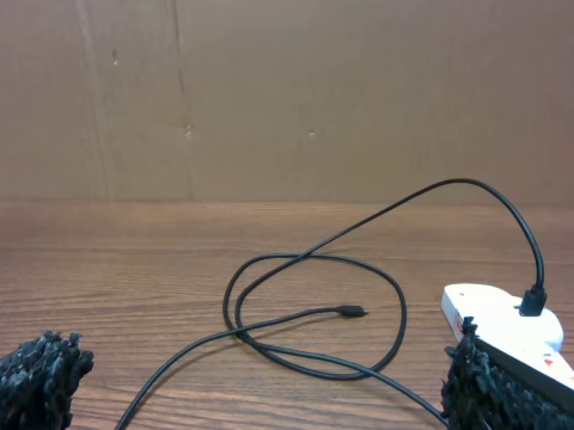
pixel (x=63, y=141) depth from viewpoint: 24.1 inches.
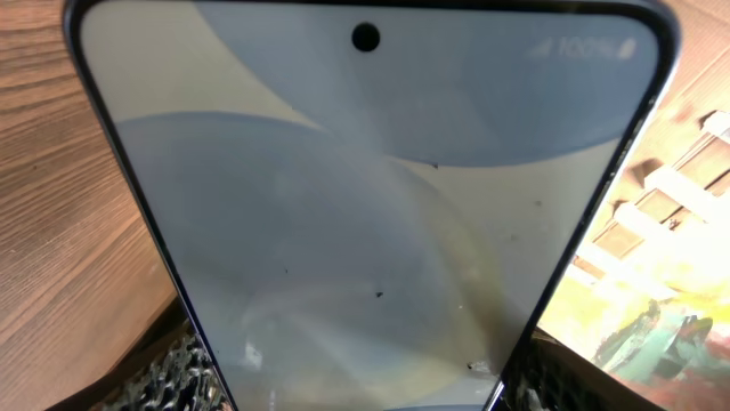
pixel (x=47, y=152) depth from viewpoint: 6.9 inches.
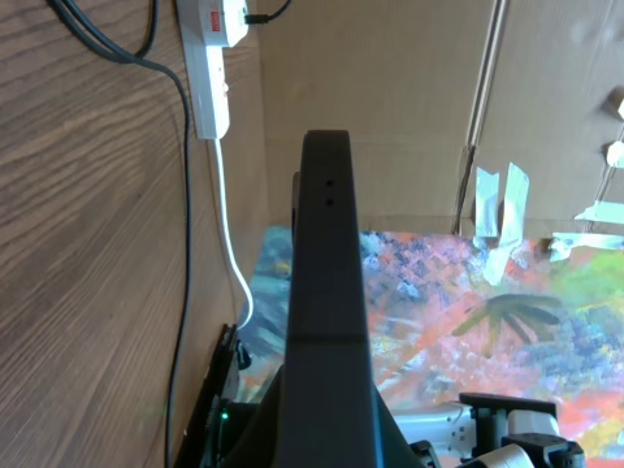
pixel (x=14, y=60) depth from viewpoint: 8.4 inches.
